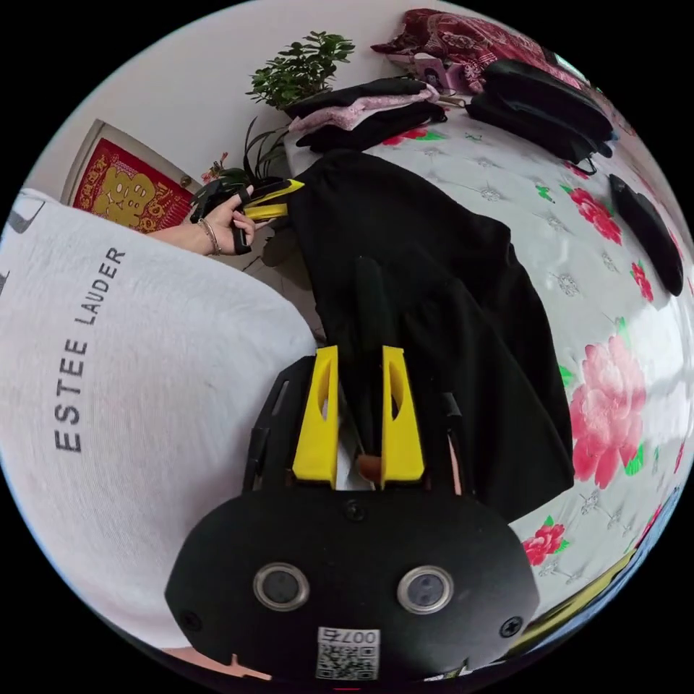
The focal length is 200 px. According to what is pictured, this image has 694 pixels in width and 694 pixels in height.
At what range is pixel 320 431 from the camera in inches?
2.86

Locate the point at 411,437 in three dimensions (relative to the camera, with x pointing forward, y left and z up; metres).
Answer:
(0.069, -0.023, -0.030)

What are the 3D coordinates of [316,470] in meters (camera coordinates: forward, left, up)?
(0.061, 0.011, -0.038)

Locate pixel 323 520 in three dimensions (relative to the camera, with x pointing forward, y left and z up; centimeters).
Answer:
(4.2, 0.6, -4.3)

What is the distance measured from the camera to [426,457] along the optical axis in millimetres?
62

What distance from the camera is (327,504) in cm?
4.6

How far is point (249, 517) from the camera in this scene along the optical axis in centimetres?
4.2

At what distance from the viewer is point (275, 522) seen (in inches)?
1.63

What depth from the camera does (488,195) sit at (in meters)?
0.23

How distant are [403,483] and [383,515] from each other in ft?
0.06

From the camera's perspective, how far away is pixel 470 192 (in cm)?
24.8

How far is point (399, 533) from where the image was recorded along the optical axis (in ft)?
0.13

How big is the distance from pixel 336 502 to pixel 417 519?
0.073ft

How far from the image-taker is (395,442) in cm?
6.8
